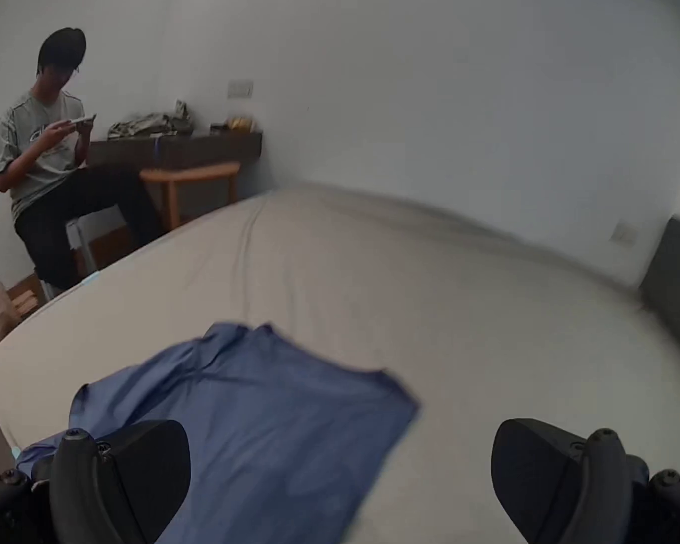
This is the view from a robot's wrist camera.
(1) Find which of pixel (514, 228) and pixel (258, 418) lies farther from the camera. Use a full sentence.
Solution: Of pixel (514, 228) and pixel (258, 418), the more distant from the viewpoint is pixel (514, 228).
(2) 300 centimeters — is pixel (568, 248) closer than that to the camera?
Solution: Yes.
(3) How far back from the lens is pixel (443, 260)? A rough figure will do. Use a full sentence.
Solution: The camera sees pixel (443, 260) at a depth of 83 centimeters.
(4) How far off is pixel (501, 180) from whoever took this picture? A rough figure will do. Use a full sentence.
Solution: Pixel (501, 180) has a depth from the camera of 112 centimeters.
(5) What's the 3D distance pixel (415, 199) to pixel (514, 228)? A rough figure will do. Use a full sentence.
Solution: The distance separating pixel (415, 199) and pixel (514, 228) is roughly 50 centimeters.
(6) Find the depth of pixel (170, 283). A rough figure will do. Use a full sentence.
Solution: The distance from the camera to pixel (170, 283) is 53 centimeters.
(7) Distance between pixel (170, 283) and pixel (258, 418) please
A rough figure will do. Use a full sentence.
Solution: The segment joining pixel (170, 283) and pixel (258, 418) has a length of 37 centimeters.
